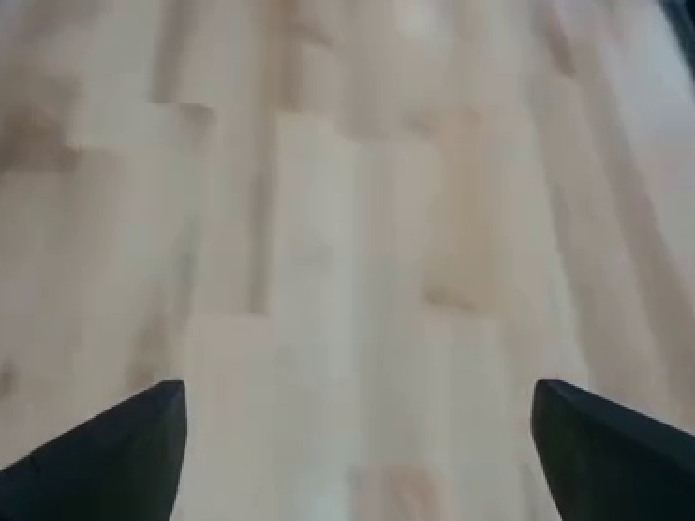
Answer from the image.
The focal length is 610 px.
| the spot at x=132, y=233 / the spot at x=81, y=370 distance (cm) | 8.6 |
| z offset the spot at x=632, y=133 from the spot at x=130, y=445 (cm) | 37.1 |
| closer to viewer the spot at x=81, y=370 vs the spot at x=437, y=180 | spot at x=81, y=370 |
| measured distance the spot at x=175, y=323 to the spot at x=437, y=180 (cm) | 18.9 |
